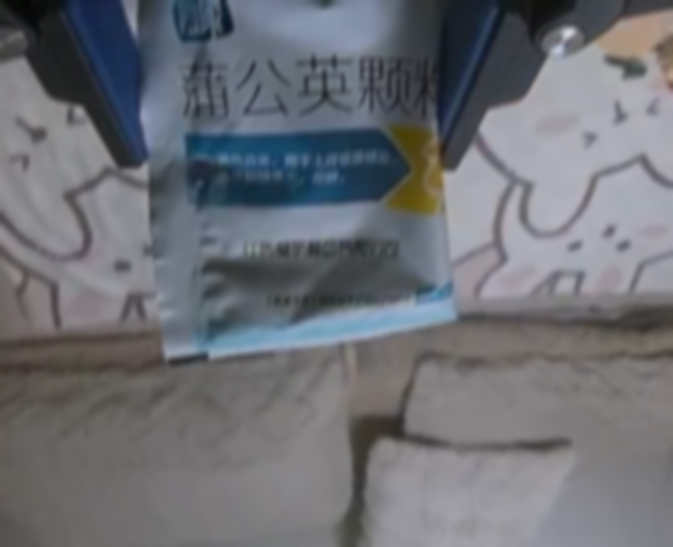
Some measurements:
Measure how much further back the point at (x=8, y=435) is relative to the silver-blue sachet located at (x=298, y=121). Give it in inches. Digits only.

28.5

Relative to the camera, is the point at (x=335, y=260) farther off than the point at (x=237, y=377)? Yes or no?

No

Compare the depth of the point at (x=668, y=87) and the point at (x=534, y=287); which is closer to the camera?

point at (x=668, y=87)

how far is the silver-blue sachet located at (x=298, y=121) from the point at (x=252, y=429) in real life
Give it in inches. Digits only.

33.0

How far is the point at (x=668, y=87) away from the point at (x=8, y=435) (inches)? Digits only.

40.8

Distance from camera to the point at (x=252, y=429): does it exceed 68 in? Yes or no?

No

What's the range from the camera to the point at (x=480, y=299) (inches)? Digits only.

34.9

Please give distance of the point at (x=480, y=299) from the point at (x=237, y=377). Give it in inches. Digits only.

15.3

